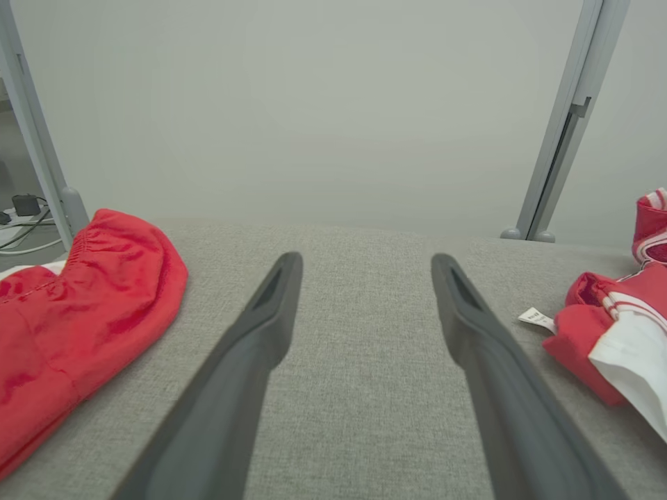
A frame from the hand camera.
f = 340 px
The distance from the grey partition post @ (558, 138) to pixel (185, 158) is 28.2 inches.
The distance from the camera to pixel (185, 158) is 28.0 inches.
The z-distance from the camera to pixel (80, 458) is 7.1 inches.
